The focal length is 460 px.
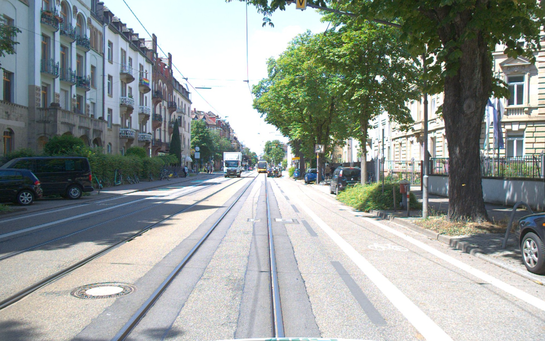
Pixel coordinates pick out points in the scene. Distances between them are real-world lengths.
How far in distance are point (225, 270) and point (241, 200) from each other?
14516mm

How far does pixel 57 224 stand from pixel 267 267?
26.5 feet

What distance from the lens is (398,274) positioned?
6.90 m

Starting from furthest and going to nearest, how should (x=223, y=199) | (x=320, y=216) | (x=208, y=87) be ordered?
(x=208, y=87), (x=223, y=199), (x=320, y=216)

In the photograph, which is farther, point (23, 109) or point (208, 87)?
point (208, 87)

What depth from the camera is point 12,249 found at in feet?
27.9

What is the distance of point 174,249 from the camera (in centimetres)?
860

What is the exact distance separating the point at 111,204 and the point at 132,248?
37.1ft

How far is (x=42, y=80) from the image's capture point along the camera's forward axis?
34230mm

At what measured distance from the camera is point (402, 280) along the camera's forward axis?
21.5 feet

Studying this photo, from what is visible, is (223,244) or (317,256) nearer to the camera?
(317,256)

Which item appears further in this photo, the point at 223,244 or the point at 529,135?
the point at 529,135

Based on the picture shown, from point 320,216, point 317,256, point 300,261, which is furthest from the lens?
point 320,216

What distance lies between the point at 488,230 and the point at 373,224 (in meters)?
3.70

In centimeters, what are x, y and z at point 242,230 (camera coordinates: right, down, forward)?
(-85, 147, 1138)

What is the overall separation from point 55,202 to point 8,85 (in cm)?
1502

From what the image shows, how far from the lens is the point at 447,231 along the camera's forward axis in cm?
1074

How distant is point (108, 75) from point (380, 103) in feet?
120

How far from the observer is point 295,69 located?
3861 centimetres

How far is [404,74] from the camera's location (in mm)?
22941

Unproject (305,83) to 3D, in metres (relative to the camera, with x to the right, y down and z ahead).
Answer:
(2.78, -7.76, 44.47)

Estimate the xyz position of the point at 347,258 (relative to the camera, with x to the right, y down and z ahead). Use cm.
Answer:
(124, 151, 799)

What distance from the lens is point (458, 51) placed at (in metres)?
10.8
